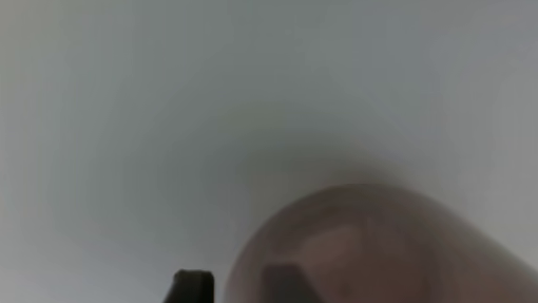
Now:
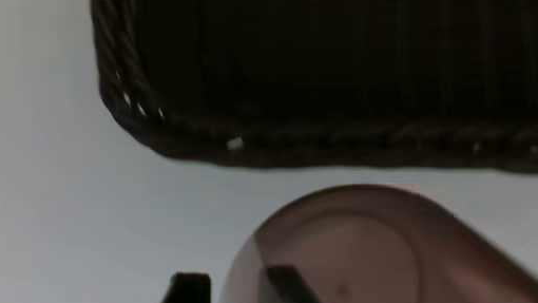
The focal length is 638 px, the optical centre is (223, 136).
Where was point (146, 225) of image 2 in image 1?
[1, 32]
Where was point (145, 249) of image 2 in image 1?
[7, 89]
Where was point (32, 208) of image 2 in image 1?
out of view
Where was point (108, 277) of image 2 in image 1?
out of view
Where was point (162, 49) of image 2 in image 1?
out of view
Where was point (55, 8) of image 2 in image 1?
out of view
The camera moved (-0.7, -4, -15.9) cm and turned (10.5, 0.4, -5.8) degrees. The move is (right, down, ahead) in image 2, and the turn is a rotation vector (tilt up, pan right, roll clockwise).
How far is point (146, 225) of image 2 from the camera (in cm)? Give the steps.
In image 1: (1, 32)
Lens distortion: small
With the camera's turn undone = (1, 32) rotated by (-10.5, -0.4, 5.8) degrees = (5, 128)
Shift in x = 5 - 146 = -141 px
Pixels from centre = 5 - 223 = -218 px
Depth = (focal length * move right - pixels from centre * move ahead) / shift = (638 * (-0.7) - (-218) * (-15.9)) / (-141) = (-446.6 - 3466.2) / (-141) = -3912.8 / (-141) = 27.8 cm
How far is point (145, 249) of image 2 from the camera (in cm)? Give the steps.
In image 1: (7, 89)
Lens distortion: small
With the camera's turn undone = (7, 89) rotated by (-10.5, -0.4, 5.8) degrees = (2, 184)
Shift in x = 2 - 145 = -143 px
Pixels from centre = 2 - 223 = -221 px
Depth = (focal length * move right - pixels from centre * move ahead) / shift = (638 * (-0.7) - (-221) * (-15.9)) / (-143) = (-446.6 - 3513.9) / (-143) = -3960.5 / (-143) = 27.7 cm
